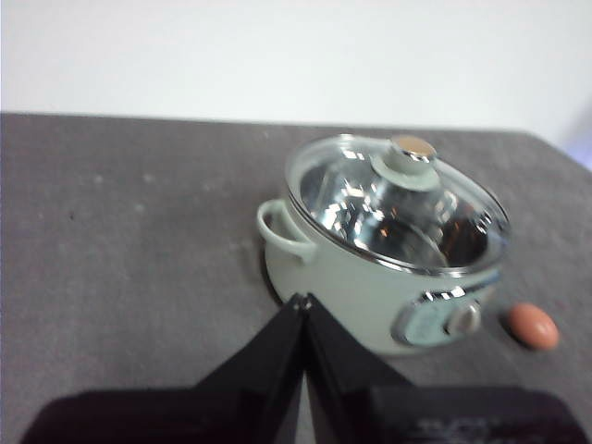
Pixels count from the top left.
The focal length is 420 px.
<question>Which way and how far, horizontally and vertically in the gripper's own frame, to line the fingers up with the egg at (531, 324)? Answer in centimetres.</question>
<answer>right 26.1 centimeters, then down 20.7 centimeters</answer>
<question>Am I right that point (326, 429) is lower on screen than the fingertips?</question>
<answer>yes</answer>
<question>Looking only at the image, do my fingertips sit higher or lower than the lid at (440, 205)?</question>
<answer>lower</answer>
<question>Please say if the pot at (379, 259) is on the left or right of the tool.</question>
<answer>right</answer>
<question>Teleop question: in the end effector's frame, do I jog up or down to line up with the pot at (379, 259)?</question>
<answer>down</answer>
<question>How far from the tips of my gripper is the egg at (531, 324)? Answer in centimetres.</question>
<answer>44.6 centimeters</answer>
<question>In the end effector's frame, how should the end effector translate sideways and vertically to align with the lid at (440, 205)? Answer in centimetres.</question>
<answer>right 16.8 centimeters, then down 8.9 centimeters</answer>
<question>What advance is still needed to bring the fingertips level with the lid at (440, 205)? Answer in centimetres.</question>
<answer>37.3 centimeters</answer>
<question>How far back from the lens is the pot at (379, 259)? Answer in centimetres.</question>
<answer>34.6 centimeters</answer>
